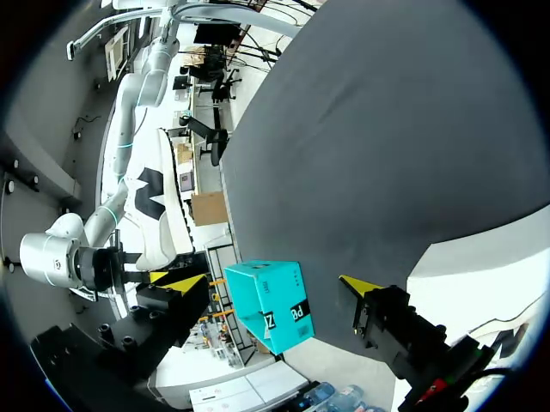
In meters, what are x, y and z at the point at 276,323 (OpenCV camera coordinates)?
(0.009, 0.334, 0.463)

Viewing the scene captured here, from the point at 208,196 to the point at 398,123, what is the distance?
2.573 m

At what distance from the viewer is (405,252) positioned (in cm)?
26.1

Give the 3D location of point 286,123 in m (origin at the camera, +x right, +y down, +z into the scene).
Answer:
(0.042, -0.270, 0.515)

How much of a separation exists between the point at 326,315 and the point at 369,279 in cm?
20.9

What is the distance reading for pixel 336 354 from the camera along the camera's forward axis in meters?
1.425

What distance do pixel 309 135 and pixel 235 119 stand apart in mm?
3021

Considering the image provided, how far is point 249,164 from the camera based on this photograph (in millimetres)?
784

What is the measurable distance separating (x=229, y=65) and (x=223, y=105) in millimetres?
1014

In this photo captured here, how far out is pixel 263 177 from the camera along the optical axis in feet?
2.250

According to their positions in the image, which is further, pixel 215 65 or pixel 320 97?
pixel 215 65

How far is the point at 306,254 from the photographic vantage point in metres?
0.519

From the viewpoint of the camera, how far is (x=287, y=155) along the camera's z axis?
536 millimetres

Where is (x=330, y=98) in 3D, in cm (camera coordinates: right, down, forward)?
(13.5, -26.5, 35.5)

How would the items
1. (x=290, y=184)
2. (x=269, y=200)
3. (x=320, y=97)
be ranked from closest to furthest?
(x=320, y=97) → (x=290, y=184) → (x=269, y=200)

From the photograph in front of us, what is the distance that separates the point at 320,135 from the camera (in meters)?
0.407

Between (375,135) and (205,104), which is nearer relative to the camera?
(375,135)

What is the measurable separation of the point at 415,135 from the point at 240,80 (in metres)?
3.343

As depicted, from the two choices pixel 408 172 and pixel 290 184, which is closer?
pixel 408 172

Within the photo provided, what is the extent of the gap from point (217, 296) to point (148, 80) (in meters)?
2.771

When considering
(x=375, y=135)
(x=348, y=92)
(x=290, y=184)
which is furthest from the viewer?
(x=290, y=184)

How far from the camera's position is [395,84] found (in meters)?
0.213

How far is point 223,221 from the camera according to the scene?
2.591 metres
